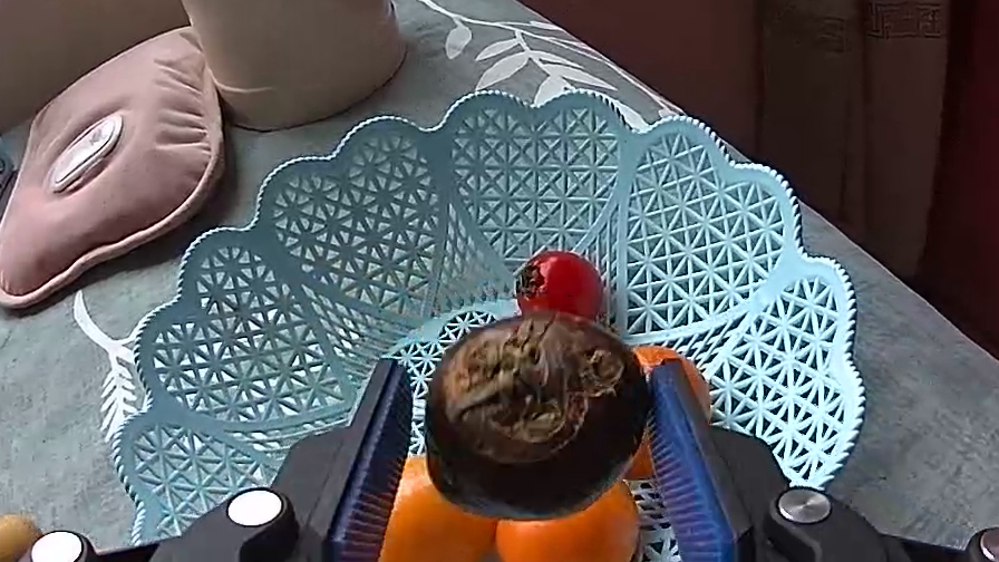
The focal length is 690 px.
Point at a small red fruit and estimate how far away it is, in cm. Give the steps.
Location: (560, 282)
Opposite edges: (519, 277), (604, 289)
Apparent size = √((604 − 519)² + (289 − 277)²) = 86 px
Actual size ≈ 3.0 cm
Depth = focal length × actual size / apparent size = 690 × 3.0 / 86 = 24.1 cm
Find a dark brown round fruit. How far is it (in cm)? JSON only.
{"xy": [532, 419], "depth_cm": 10.6}
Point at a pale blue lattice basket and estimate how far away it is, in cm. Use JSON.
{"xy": [331, 280], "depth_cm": 25.5}
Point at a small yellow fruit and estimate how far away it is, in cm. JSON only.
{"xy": [10, 542], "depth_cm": 18.0}
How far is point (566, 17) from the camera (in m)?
0.783
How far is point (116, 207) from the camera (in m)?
0.308
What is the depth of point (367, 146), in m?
0.261
